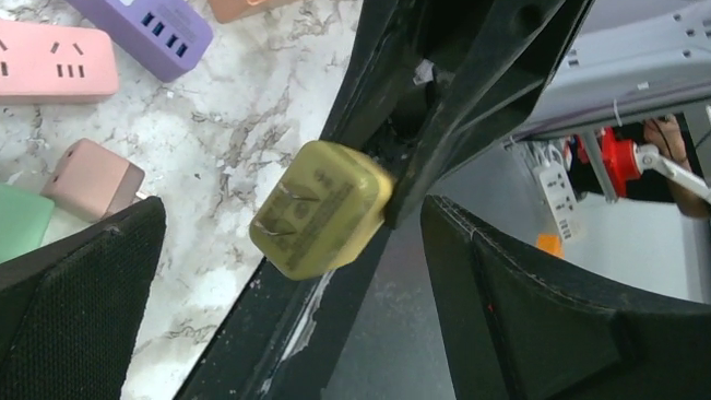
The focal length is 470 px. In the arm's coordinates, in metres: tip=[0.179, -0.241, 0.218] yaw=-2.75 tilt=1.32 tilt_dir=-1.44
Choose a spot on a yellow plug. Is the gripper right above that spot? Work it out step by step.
Yellow plug: pixel (316, 223)
Where the gripper would land: (290, 206)
Offset right in the image ≈ 0.008 m
Offset up in the image ≈ -0.005 m
Image right, in the arm's axes = (cos(yaw), sin(yaw)) = (cos(-2.75), sin(-2.75)) = (-0.924, -0.382)
Image up, in the arm's axes = (-sin(yaw), cos(yaw)) = (0.382, -0.924)
Move = offset right × image right + offset up × image up = 0.008 × (-0.924, -0.382) + (-0.005) × (0.382, -0.924) = (-0.009, 0.002) m
New position = tip + move = (0.179, -0.241) + (-0.009, 0.002) = (0.170, -0.239) m
Length of the move = √((-0.009)² + 0.002²) = 0.009 m
Lined up (within 0.02 m)? 0.009 < 0.02, so yes
